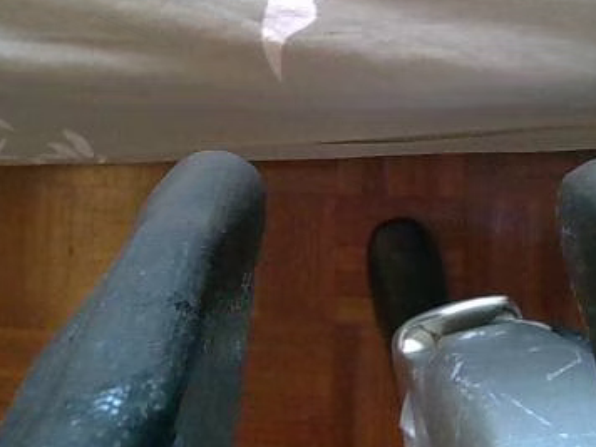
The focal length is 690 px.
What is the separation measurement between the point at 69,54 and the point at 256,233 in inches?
8.75

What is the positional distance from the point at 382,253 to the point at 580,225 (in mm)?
596

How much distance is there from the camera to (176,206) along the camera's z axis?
83 millimetres

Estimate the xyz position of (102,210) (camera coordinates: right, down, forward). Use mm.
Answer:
(-216, -17, 778)

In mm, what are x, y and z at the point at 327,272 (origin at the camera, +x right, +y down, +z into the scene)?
(33, 53, 753)

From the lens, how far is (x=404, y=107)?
0.288 m

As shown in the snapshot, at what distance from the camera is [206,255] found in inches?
2.92

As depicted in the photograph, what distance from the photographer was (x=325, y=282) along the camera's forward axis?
75.5 centimetres

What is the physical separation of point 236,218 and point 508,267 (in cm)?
66.0

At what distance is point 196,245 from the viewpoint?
0.245ft

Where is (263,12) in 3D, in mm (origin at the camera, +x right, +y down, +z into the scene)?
(-14, -83, 259)

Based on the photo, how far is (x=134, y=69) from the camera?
289mm

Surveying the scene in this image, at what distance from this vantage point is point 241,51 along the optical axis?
0.272 m

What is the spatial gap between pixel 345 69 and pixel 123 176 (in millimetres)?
536

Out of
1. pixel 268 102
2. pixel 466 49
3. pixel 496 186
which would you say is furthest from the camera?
pixel 496 186

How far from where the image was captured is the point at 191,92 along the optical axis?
11.74 inches

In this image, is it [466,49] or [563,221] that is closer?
[563,221]

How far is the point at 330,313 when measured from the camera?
2.485ft

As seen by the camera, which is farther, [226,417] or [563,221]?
[563,221]

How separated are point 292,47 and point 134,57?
6.8 cm

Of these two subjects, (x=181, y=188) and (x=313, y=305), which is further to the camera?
(x=313, y=305)

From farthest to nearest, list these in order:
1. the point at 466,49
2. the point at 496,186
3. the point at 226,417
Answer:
the point at 496,186
the point at 466,49
the point at 226,417

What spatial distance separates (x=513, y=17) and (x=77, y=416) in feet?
0.775
